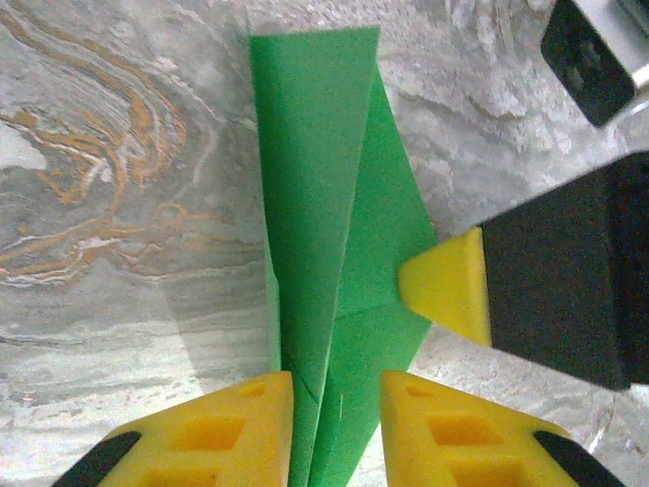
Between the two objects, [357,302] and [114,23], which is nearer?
[114,23]

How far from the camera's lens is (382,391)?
0.290 feet

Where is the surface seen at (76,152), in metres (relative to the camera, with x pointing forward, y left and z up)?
(0.123, 0.079, 0.029)

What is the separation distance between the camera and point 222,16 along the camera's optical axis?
0.467ft

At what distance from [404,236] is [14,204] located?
0.14m

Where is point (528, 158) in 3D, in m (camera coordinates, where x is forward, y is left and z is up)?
(0.212, -0.107, 0.046)

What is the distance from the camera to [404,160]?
6.86 inches

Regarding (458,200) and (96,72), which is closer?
(96,72)

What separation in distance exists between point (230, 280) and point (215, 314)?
0.01 m

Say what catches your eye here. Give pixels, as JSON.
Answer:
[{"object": "green folds", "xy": [325, 203]}]

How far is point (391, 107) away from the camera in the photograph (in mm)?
174

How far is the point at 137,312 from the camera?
131 mm

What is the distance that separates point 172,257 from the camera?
13.6 cm

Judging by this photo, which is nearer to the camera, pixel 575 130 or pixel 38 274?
pixel 38 274

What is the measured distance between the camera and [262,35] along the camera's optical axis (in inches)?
5.84

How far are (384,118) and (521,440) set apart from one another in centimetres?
13.8

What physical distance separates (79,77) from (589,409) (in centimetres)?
30.1

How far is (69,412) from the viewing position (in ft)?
0.40
